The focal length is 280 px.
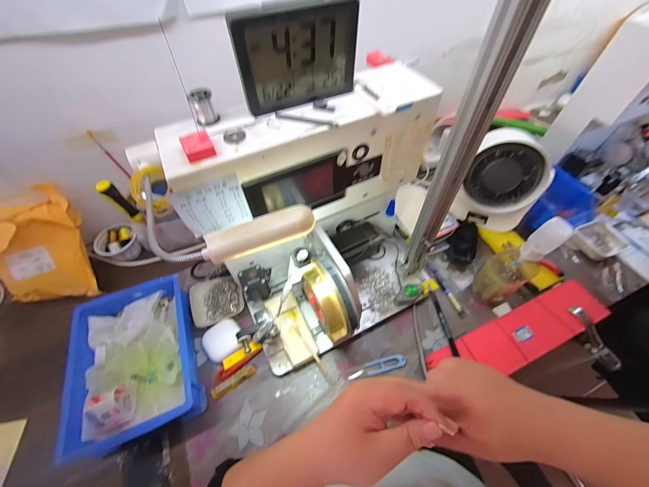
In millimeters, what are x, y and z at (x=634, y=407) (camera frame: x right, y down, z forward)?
(714, 376, 637)

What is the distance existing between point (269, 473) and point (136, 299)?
0.41 meters

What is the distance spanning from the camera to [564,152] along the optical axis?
0.63 meters

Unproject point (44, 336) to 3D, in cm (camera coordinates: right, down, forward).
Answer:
(-60.5, 20.0, 59.9)

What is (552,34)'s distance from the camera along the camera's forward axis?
0.83m

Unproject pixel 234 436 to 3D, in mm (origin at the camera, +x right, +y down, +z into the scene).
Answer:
(-143, 307, 440)

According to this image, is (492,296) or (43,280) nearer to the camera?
(492,296)

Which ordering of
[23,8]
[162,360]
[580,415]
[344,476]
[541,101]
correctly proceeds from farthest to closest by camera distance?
1. [541,101]
2. [162,360]
3. [23,8]
4. [580,415]
5. [344,476]

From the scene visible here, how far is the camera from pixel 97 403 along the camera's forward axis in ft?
1.38

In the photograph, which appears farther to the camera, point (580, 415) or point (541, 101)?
point (541, 101)

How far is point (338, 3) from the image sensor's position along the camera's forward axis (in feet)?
0.90

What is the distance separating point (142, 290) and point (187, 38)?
1.445 ft

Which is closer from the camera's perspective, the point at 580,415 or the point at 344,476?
the point at 344,476

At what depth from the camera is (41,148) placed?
0.53 metres

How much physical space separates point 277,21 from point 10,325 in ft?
2.64

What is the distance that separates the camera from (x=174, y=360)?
49.4cm

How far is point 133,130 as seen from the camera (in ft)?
1.69

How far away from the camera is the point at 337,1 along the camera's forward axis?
0.897 feet

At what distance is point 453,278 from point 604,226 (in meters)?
0.36

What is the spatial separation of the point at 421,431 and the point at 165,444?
1.388ft

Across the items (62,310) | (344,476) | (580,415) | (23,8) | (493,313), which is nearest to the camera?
(344,476)

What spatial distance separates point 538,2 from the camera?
0.725ft

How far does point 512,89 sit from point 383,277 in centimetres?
84.9
